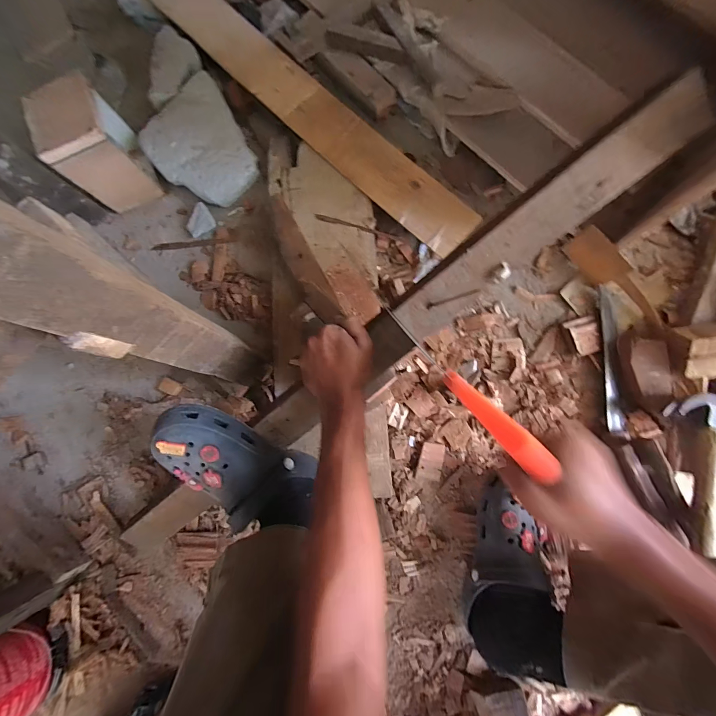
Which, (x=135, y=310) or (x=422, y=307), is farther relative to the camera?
(x=422, y=307)

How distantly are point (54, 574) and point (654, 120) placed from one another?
3.327 feet

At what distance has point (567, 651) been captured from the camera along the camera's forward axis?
0.39 m

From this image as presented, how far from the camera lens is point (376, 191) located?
0.59 m

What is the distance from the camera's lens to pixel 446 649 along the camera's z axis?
1.692ft

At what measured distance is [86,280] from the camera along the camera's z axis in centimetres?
23.2

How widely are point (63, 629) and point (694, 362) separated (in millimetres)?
1074

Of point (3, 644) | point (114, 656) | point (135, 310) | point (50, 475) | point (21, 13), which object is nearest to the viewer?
point (135, 310)

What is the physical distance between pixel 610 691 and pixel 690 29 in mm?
956

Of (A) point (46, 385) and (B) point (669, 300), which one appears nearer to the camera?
(B) point (669, 300)

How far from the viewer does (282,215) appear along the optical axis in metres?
0.56

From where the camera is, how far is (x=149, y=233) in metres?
0.67

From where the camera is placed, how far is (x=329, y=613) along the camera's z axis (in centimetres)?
25.3

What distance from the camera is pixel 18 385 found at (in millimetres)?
649

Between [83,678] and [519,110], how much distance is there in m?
1.21

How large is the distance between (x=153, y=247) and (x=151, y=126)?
0.22 m

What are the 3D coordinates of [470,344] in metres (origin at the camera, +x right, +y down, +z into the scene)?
(0.195, -0.024, 0.573)

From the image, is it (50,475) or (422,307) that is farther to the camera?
(50,475)

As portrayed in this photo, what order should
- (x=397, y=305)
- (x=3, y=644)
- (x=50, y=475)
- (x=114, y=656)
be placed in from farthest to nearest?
1. (x=50, y=475)
2. (x=114, y=656)
3. (x=3, y=644)
4. (x=397, y=305)

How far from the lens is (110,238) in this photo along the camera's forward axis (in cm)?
65.2

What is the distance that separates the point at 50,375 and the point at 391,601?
0.77 m

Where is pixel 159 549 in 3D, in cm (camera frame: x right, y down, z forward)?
(-34.4, 33.1, 57.2)

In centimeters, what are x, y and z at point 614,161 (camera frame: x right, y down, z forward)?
(26.7, -20.4, 34.4)
